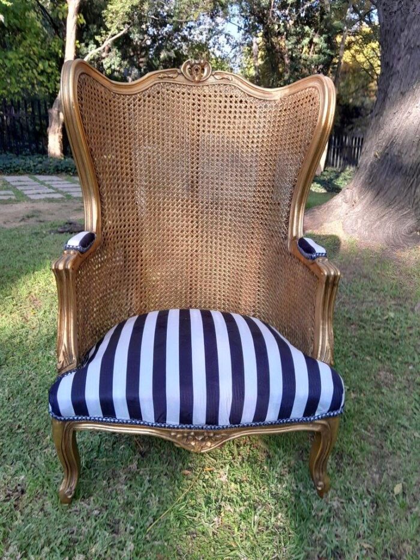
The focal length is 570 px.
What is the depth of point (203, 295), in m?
1.743
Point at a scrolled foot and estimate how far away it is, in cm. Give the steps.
Position in the image: (323, 454)
Edge pixels: (318, 494), (327, 418)
Size in the image = √((327 − 318)² + (494 − 418)²) = 77 px
Actual size ≈ 18.7 cm
Distance = focal length × actual size ÷ size in the image = 570 × 18.7 ÷ 77 = 138.4 cm
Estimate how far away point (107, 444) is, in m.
1.610
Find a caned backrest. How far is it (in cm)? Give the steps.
Position in the image: (194, 183)
Edge pixels: (78, 61), (275, 320)
Size in the image = √((275 − 78)² + (320 − 61)²) = 325 px
Actual size ≈ 92.6 cm
Distance = focal length × actual size ÷ size in the image = 570 × 92.6 ÷ 325 = 162.4 cm
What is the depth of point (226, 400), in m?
1.241
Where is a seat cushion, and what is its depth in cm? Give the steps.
Position in the image: (195, 374)
Edge pixels: (61, 376), (339, 376)
Size in the image = 339 − 61 = 278 px
Actual size ≈ 61.8 cm
Distance = focal length × actual size ÷ size in the image = 570 × 61.8 ÷ 278 = 126.7 cm
